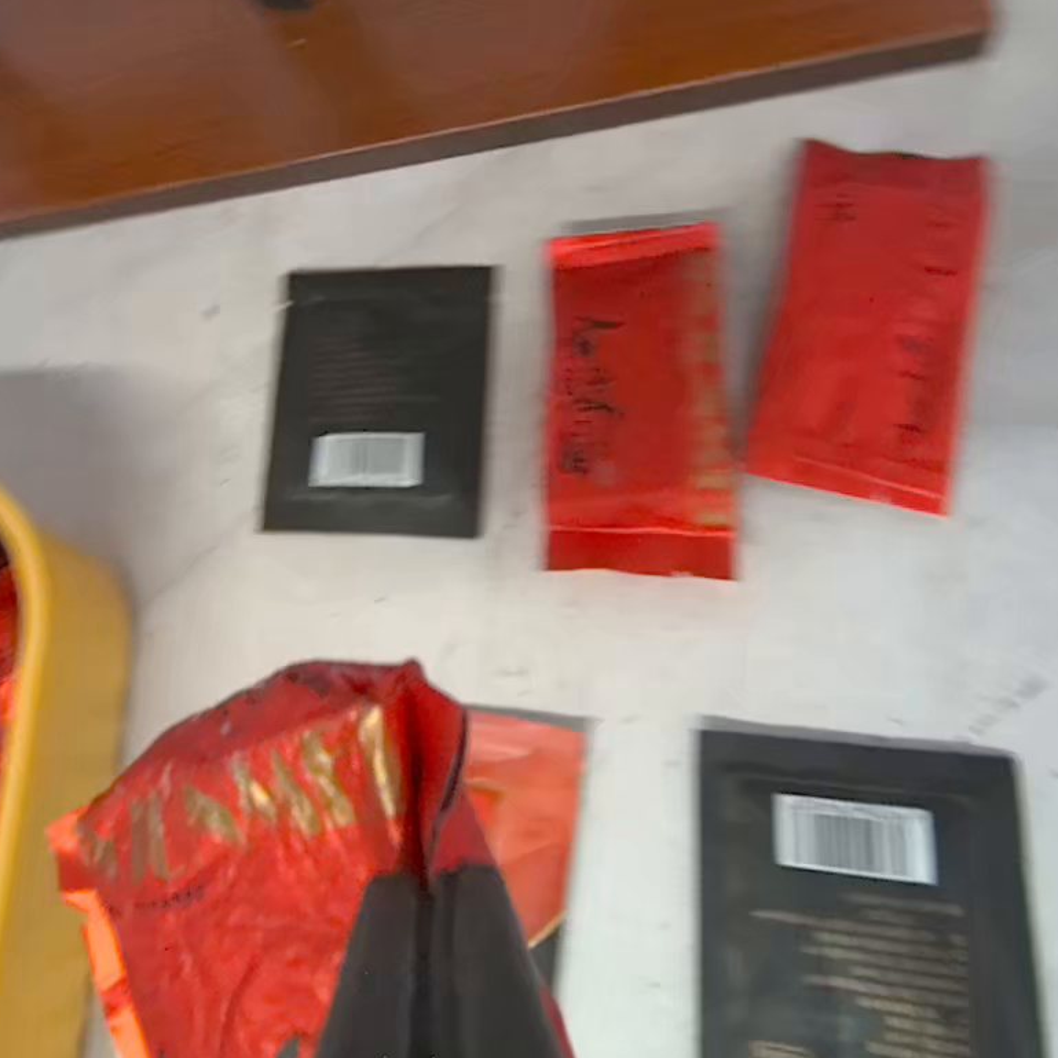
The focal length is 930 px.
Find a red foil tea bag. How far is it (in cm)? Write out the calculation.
Location: (637, 358)
Endpoints: (640, 573), (644, 230)
Apparent size = √((644 − 640)² + (573 − 230)²) = 343 px
Real size ≈ 10.2 cm
Distance from the camera = focal length × real size / apparent size = 930 × 10.2 / 343 = 27.7 cm
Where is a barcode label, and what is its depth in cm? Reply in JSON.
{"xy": [867, 839], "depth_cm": 23.9}
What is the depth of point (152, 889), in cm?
12.2
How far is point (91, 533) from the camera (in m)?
0.34
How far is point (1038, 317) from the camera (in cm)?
26.6
